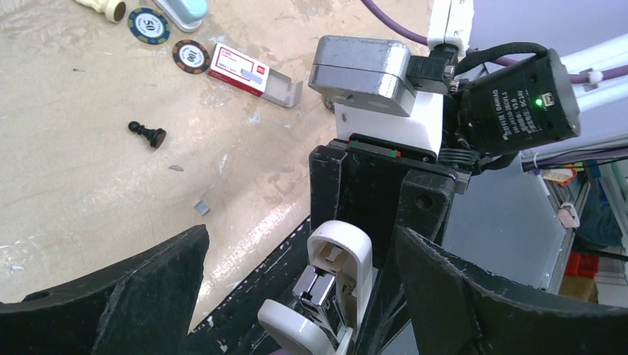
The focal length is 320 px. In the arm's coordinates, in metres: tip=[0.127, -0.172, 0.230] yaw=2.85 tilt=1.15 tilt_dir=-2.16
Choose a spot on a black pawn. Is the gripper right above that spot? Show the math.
Black pawn: pixel (155, 134)
Spot straight below the gripper: (193, 242)
Error right in the picture ≈ -0.047 m
Error up in the picture ≈ 0.102 m
Picture right, in the arm's axes = (cos(yaw), sin(yaw)) = (cos(2.85), sin(2.85)) = (-0.958, 0.287)
Picture up, in the arm's axes = (-sin(yaw), cos(yaw)) = (-0.287, -0.958)
Move = error right × picture right + error up × picture up = -0.047 × (-0.958, 0.287) + 0.102 × (-0.287, -0.958) = (0.016, -0.111) m
New position = tip + move = (0.127, -0.172) + (0.016, -0.111) = (0.143, -0.283) m
Distance to move = √(0.016² + (-0.111)²) = 0.112 m
Lined up (within 0.02 m)? 0.112 ≥ 0.02, so no
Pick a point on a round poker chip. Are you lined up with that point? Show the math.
Round poker chip: pixel (149, 26)
Spot straight below the gripper: (193, 242)
Error right in the picture ≈ -0.065 m
Error up in the picture ≈ 0.224 m
Picture right, in the arm's axes = (cos(yaw), sin(yaw)) = (cos(2.85), sin(2.85)) = (-0.958, 0.287)
Picture up, in the arm's axes = (-sin(yaw), cos(yaw)) = (-0.287, -0.958)
Move = error right × picture right + error up × picture up = -0.065 × (-0.958, 0.287) + 0.224 × (-0.287, -0.958) = (-0.002, -0.233) m
New position = tip + move = (0.127, -0.172) + (-0.002, -0.233) = (0.125, -0.405) m
Distance to move = √((-0.002)² + (-0.233)²) = 0.233 m
Lined up (within 0.02 m)? 0.233 ≥ 0.02, so no
